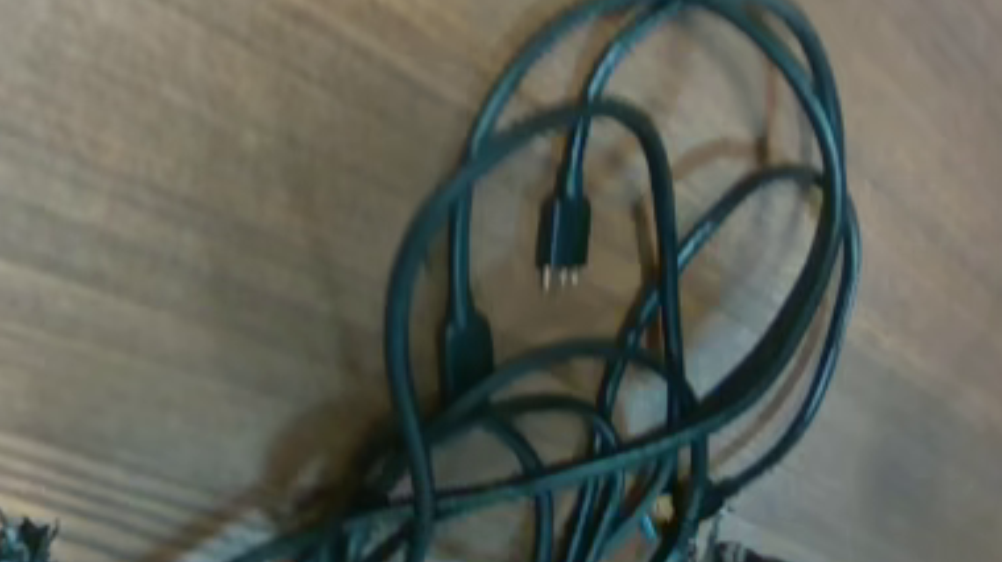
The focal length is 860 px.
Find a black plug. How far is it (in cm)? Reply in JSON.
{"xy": [568, 212], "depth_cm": 25.1}
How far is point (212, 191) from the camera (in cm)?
20.5
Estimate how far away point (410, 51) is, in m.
0.218
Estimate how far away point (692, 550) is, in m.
0.316
